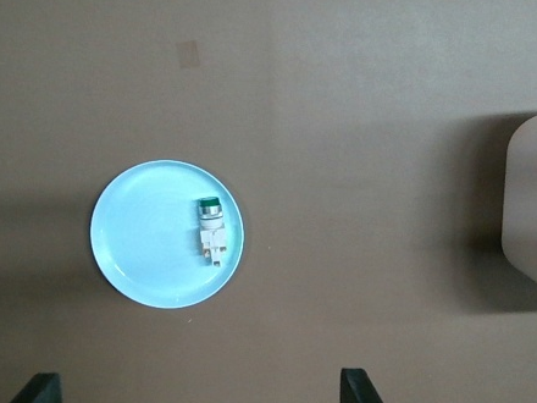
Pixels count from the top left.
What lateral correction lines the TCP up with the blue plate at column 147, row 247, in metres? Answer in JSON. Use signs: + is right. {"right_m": -0.10}
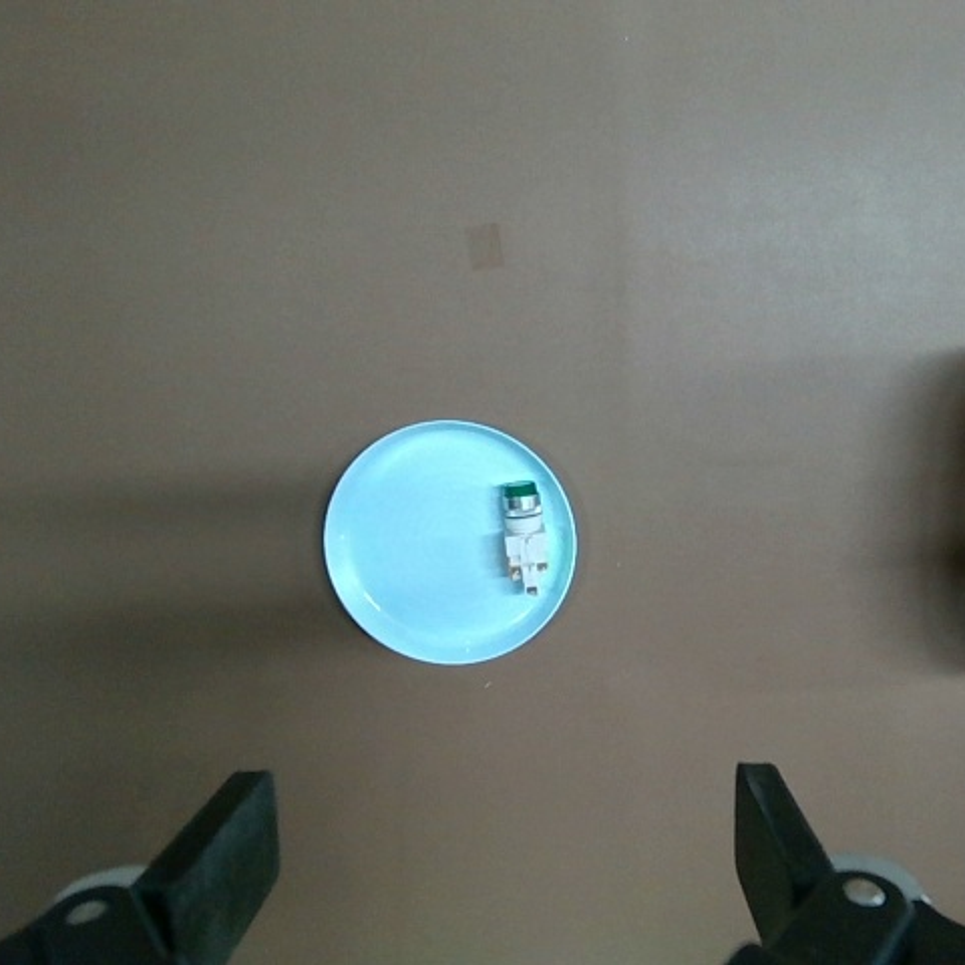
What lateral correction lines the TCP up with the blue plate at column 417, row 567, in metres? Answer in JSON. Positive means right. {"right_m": -0.10}
